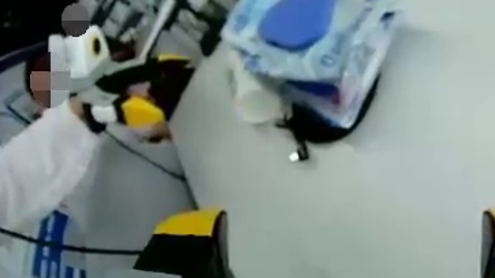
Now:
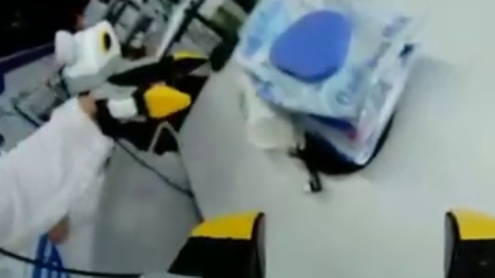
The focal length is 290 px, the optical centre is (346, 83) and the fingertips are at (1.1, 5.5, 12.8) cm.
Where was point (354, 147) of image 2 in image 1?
[339, 111]
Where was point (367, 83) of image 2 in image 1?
[349, 44]
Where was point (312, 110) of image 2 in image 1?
[297, 76]
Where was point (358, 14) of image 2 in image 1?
out of view
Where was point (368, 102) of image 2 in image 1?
[350, 63]
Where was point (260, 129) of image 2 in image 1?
[248, 102]
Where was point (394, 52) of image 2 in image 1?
[376, 17]
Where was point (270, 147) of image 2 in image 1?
[258, 121]
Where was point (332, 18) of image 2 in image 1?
out of view
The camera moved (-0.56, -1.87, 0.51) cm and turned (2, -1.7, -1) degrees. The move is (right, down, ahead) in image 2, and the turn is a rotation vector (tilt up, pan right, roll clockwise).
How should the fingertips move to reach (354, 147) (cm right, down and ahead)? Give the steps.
In image 1: (339, 111)
Lens distortion: small
Corrected for the turn = (339, 111) rotated by (-2, 1.7, 1) degrees = (347, 121)
Disparity in y = 121 - 147 = -26 px
Pixels from centre = 121 - 83 = 38 px
Depth = (focal length · move down - pixels from centre · move ahead) / disparity = (290 · (-1.87) - 38 · 0.51) / (-26) = (-542.3 - 19.38) / (-26) = -561.68 / (-26) = 21.6 cm
Right of the camera = (x - centre x) · depth / focal length = (354 - 346) · 21.6 / 290 = 0.6 cm
Down from the camera = (y - centre y) · depth / focal length = (147 - 83) · 21.6 / 290 = 4.8 cm
Offset = (right, down, depth) - fingertips = (0.6, 4.8, 21.6) - (1.1, 5.5, 12.8) = (-0.5, -0.7, 8.8) cm
Between the fingers? no
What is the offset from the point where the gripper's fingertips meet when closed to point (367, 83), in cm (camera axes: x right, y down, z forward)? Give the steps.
In image 1: (349, 44)
Lens distortion: small
Corrected for the turn = (349, 44) rotated by (-2, 1.7, 1) degrees = (358, 54)
Disparity in y = 54 - 83 = -29 px
Pixels from centre = 54 - 83 = -29 px
Depth = (focal length · move down - pixels from centre · move ahead) / disparity = (290 · (-1.87) - (-29) · 0.51) / (-29) = (-542.3 - (-14.79)) / (-29) = -527.51 / (-29) = 18.2 cm
Right of the camera = (x - centre x) · depth / focal length = (367 - 346) · 18.2 / 290 = 1.3 cm
Down from the camera = (y - centre y) · depth / focal length = (83 - 83) · 18.2 / 290 = 0.0 cm
Offset = (right, down, depth) - fingertips = (1.3, 0.0, 18.2) - (1.1, 5.5, 12.8) = (0.2, -5.5, 5.4) cm
Between the fingers? no
